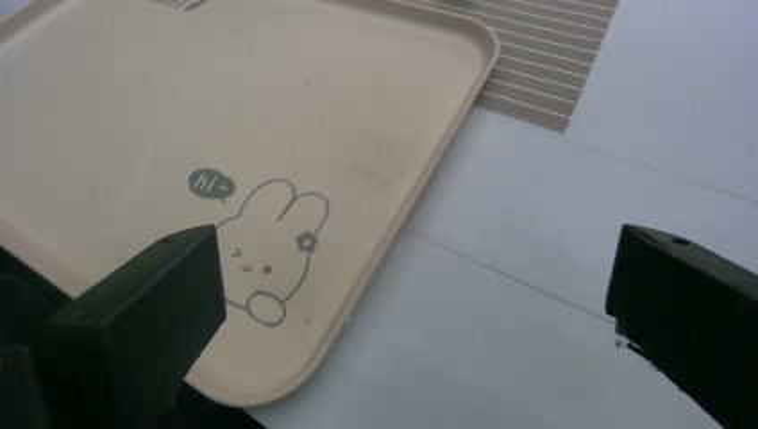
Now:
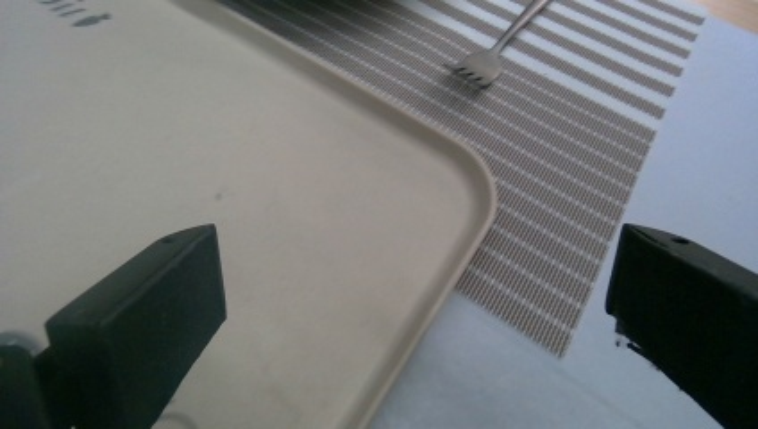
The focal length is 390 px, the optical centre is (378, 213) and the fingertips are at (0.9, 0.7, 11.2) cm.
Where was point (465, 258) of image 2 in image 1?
[476, 89]
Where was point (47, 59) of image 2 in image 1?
[174, 32]
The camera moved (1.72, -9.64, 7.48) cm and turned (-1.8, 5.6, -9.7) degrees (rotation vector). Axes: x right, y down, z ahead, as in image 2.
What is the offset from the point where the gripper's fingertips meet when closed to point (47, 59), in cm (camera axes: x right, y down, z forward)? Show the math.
Same point in image 1: (174, 32)
Lens distortion: small
Without the rotation = (174, 32) rotated by (1.8, -5.6, 9.7) degrees = (157, -31)
Parallax in x = 157 − 47 = 110 px
Pixels from centre = 157 − 378 = -221 px
Depth = (focal length × move right − pixels from centre × move ahead) ÷ parallax = (390 × 1.72 − (-221) × 7.48) ÷ 110 = (670.8 − (-1653.08)) ÷ 110 = 2323.88 ÷ 110 = 21.1 cm
Right of the camera ≈ -18.1 cm
Down from the camera ≈ -8.4 cm
From the fingertips = (right, down, depth) − fingertips = (-18.1, -8.4, 21.1) − (0.9, 0.7, 11.2) = (-19.0, -9.1, 9.9) cm
Between the fingers? no
